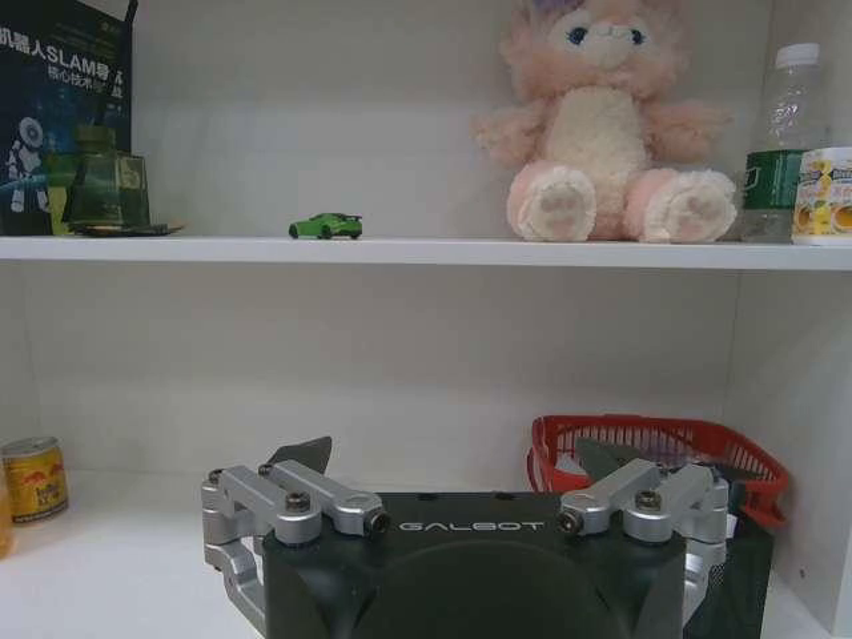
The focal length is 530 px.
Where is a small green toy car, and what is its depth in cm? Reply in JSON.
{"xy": [326, 225], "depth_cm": 48.5}
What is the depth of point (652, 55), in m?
0.512
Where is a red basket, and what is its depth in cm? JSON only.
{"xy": [670, 439], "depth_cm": 67.8}
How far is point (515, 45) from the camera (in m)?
0.544
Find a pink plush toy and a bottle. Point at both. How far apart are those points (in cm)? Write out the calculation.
Pink plush toy: pixel (595, 63), depth ≈ 50.0 cm
Bottle: pixel (791, 129), depth ≈ 48.1 cm
Offset in the image plane ≈ 18.9 cm
Depth offset = 50.0 - 48.1 = 1.9 cm
Total distance = √(offset in the image plane² + depth offset²) = √(18.9² + 1.9²) = 19.0 cm
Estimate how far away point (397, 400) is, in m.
0.711
